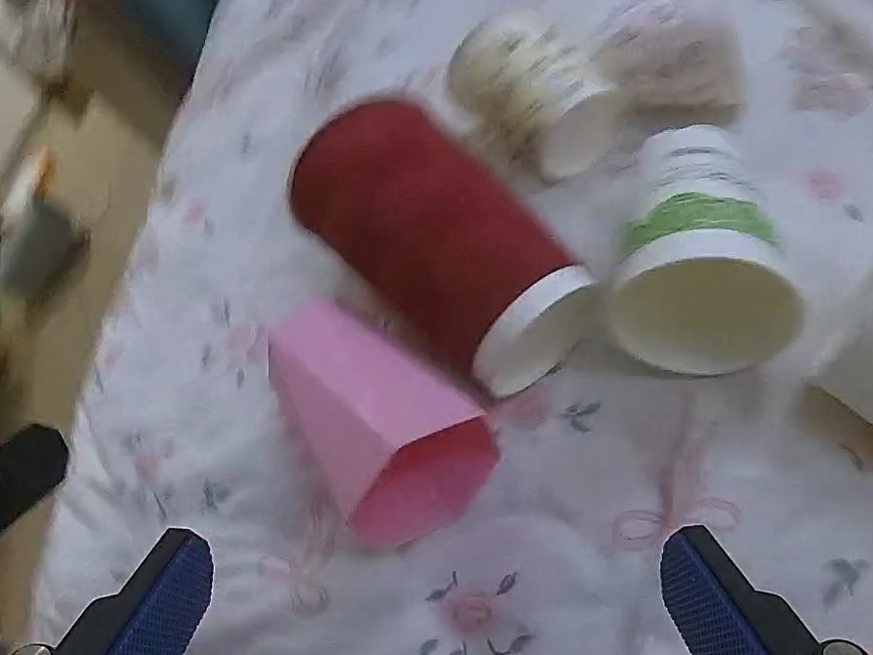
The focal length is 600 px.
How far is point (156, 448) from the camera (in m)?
0.309
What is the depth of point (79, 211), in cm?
147.4
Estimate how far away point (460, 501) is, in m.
0.246
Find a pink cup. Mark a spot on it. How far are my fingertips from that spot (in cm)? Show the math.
Where the fingertips would meet: pixel (441, 534), depth ≈ 12.9 cm
Pink cup: pixel (419, 467), depth ≈ 24.5 cm
Forward = object depth - fingertip depth = 24.5 - 12.9 = 11.6 cm
Right of the fingertips ≈ -0.8 cm
Down from the fingertips ≈ 0.4 cm
Total distance = √(forward² + right² + down²) = √(11.6² + (-0.8)² + 0.4²) = 11.6 cm
